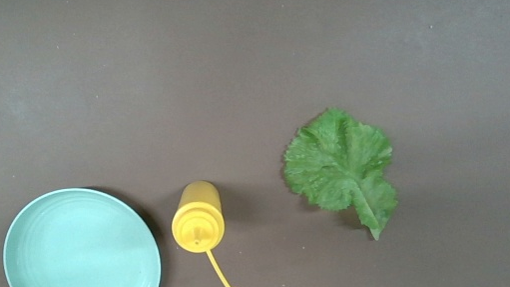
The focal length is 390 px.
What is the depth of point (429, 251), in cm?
49.2
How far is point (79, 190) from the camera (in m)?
0.459
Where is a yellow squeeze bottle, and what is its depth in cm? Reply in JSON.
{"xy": [198, 220], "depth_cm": 33.6}
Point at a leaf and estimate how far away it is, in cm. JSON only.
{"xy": [337, 157], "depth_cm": 46.1}
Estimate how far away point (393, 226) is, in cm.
48.7
